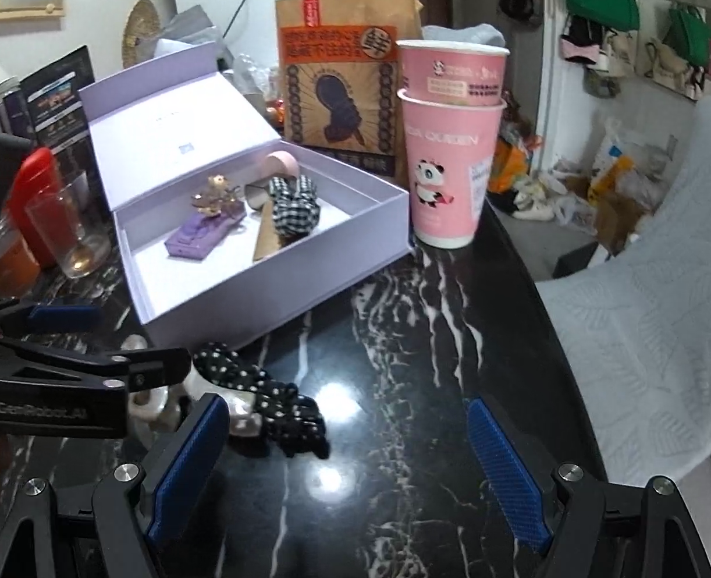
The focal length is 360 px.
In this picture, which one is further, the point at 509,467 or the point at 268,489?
the point at 268,489

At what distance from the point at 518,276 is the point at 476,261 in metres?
0.039

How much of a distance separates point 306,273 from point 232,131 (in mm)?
266

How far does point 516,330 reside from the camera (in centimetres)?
23.8

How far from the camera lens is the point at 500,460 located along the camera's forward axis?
0.288 feet

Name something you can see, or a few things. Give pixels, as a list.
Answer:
- white fridge (269, 0)

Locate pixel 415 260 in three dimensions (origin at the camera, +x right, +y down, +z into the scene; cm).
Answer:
(5.1, -2.4, 30.4)

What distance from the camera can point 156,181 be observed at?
34.3 cm

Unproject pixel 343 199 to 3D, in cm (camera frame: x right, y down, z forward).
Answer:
(-1.2, -9.0, 35.5)

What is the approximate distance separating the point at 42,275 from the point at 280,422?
414mm

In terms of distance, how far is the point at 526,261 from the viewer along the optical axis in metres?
1.412

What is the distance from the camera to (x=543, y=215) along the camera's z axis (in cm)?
162.4

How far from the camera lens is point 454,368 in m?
0.219

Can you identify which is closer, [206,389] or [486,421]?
[486,421]

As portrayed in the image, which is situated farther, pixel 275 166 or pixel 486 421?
pixel 275 166

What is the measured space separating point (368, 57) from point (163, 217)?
0.911 ft

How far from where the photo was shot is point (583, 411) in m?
0.184

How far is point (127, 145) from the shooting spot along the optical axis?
0.361m
